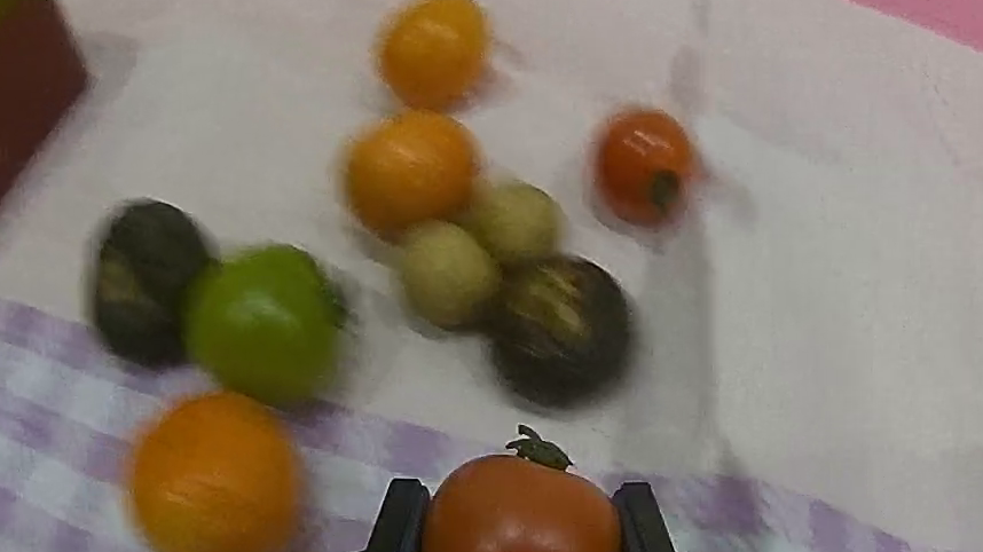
Input: Viewed from the camera, which direction does the dark fruit at pixel (154, 253) move if it trades places with the small red tomato at pixel (643, 155): left or right?
(A) left
(B) right
Output: (B) right
Input: Which way, right or left in the image, would the small red tomato at pixel (643, 155) be shoved if the dark fruit at pixel (154, 253) were pushed straight into it?
(A) left
(B) right
Output: (B) right
Input: If the image were mistakenly rotated 180 degrees, which side of centre would the green tomato at pixel (268, 315) land on, left or right?
(A) left
(B) right
Output: (B) right
Input: Looking from the bottom of the picture upward, is the small red tomato at pixel (643, 155) seen later than the dark fruit at pixel (154, 253)?
(A) no
(B) yes
Output: (B) yes
